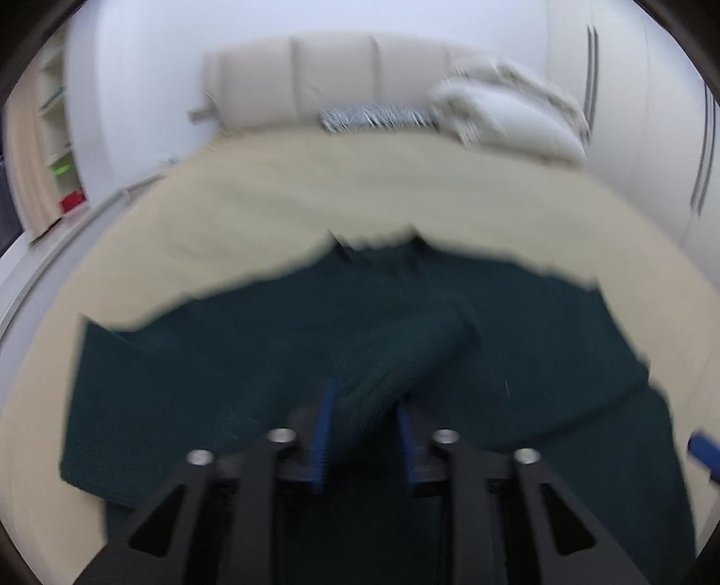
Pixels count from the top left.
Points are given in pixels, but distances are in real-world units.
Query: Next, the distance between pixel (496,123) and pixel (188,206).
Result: About 88.8 centimetres.
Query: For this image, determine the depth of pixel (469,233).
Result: About 29.9 centimetres.
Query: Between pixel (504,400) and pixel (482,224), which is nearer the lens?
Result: Pixel (504,400).
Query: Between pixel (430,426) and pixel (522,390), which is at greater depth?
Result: Pixel (522,390).
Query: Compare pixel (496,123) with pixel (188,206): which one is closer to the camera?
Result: Pixel (188,206).
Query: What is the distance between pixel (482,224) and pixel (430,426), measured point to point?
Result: About 30.4 centimetres.
